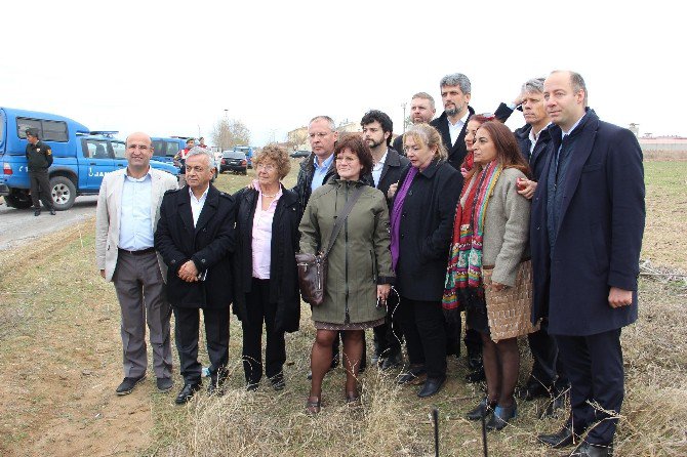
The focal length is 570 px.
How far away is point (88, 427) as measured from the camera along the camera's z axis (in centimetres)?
397

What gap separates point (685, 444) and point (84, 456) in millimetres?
3489

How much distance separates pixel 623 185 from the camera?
279 centimetres

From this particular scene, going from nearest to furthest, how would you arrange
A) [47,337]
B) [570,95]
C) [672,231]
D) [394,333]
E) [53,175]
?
[570,95]
[394,333]
[47,337]
[672,231]
[53,175]

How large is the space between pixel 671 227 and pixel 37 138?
13.4 m

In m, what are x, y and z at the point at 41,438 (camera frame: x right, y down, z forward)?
(-2.03, 1.41, 3.84)

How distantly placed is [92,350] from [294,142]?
67508 mm

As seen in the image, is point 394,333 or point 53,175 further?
point 53,175

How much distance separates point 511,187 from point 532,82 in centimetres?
86

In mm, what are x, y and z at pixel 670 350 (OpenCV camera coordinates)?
(2425, 910, 4238)

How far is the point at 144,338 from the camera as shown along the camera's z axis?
4.53m

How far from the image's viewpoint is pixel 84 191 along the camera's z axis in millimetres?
15195

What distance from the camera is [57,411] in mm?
4203

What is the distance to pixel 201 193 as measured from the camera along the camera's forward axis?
4207 millimetres

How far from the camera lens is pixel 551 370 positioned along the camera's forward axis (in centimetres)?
386

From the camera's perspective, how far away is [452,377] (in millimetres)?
4387

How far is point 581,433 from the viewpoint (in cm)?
319

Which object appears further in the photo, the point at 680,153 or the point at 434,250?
the point at 680,153

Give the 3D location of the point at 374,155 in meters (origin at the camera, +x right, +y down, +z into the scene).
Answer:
(0.25, -0.58, 4.54)

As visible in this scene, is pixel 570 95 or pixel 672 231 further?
pixel 672 231

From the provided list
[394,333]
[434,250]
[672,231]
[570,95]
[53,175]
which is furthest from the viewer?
[53,175]

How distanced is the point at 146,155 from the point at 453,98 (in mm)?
2469

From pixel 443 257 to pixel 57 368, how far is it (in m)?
3.44
